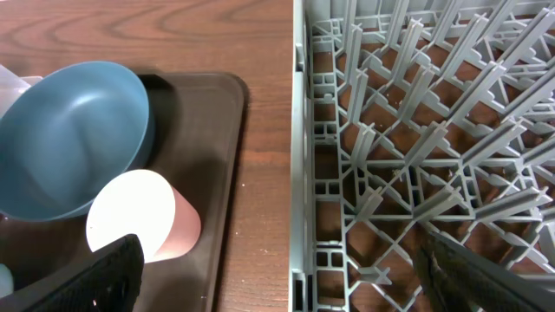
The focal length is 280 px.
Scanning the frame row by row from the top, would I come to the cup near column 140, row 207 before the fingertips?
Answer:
Yes.
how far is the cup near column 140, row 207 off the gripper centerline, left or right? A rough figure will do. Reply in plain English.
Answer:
With respect to the gripper tips, the lateral displacement of the cup near column 140, row 207 is 0.11 m left.
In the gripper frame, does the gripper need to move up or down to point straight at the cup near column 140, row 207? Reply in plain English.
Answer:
For pointing at the cup near column 140, row 207, the required vertical shift in gripper coordinates is down.
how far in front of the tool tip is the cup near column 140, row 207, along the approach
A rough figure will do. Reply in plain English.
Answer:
Measured along the approach axis, the fingertips are short of the cup near column 140, row 207 by 0.12 m.
